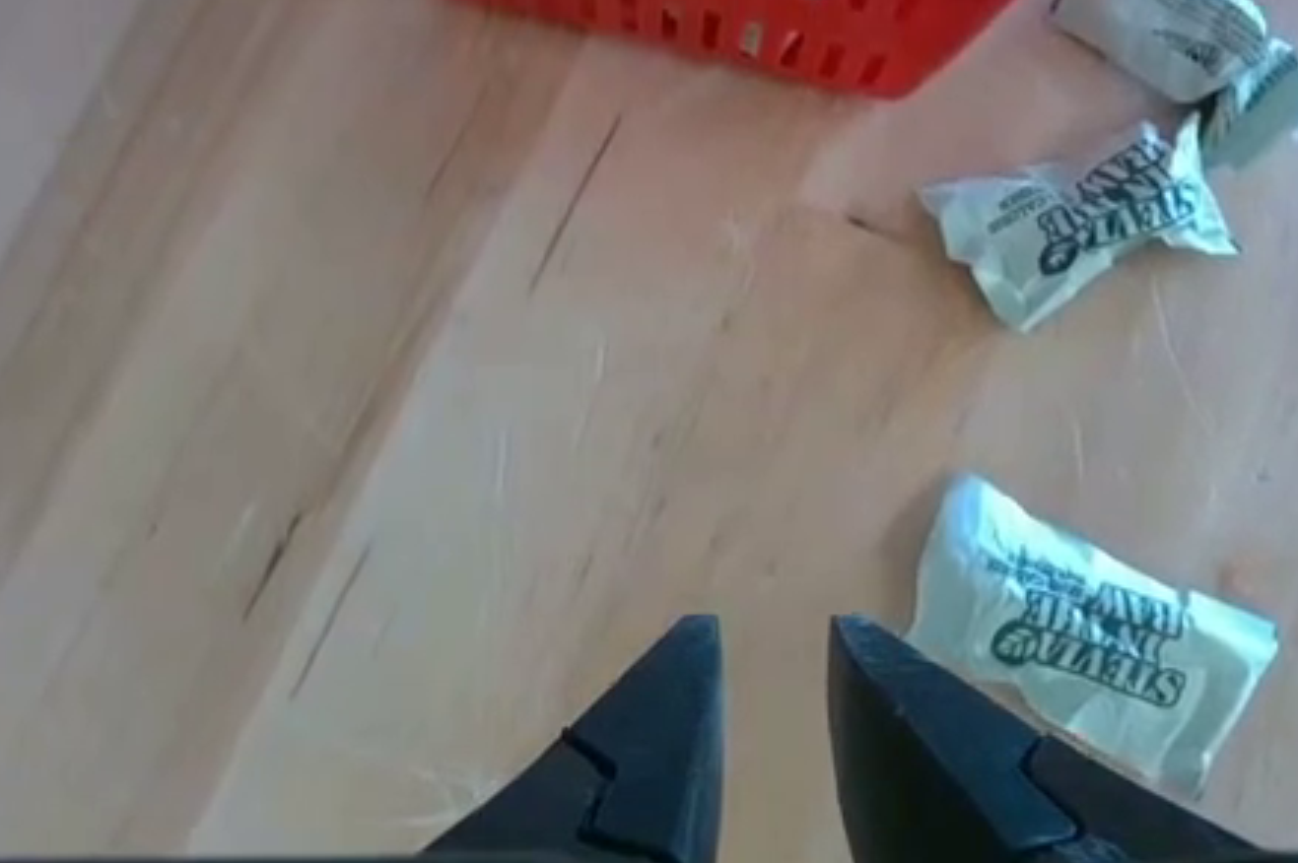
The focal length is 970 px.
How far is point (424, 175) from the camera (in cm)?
16.7
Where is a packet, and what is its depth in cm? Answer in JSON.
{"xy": [1133, 657], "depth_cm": 15.9}
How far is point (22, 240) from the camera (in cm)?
16.0
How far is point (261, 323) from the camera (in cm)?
16.1
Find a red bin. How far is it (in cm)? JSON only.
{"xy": [850, 33], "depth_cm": 15.3}
